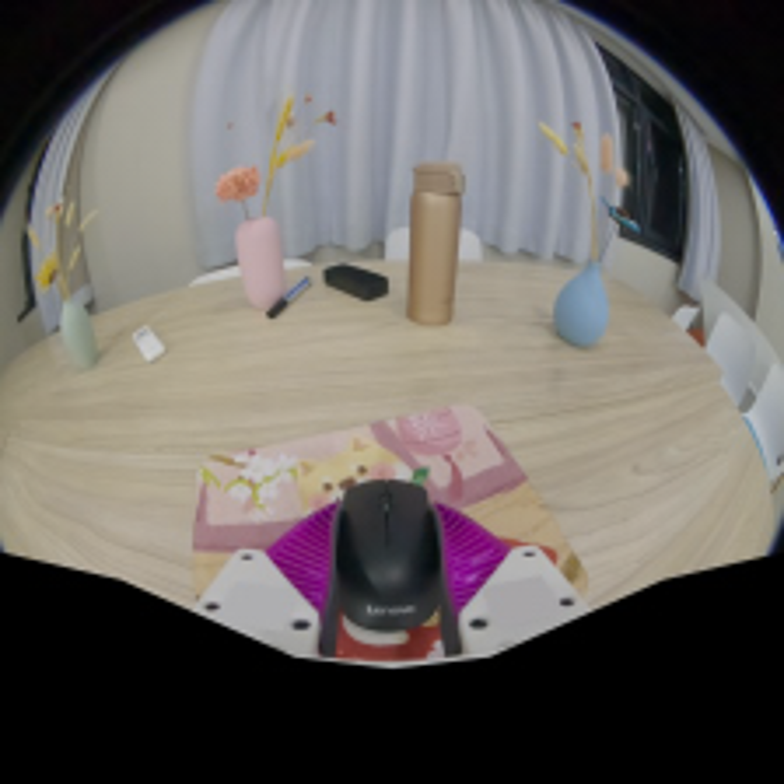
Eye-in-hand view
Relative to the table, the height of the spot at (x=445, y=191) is 0.18 metres.
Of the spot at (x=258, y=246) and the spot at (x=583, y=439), the spot at (x=583, y=439) is lower.
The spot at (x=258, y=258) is 0.09 metres above the table.
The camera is 0.20 metres above the table.
